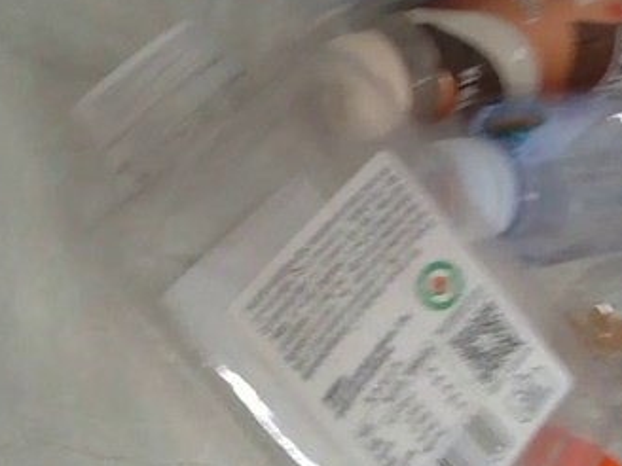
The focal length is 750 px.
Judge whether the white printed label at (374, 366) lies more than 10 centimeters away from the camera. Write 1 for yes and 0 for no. 1
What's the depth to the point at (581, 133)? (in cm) I'd say 23.1 centimeters.
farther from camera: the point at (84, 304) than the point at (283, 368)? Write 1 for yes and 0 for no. 1
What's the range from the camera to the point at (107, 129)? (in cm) Around 17.7 centimeters.
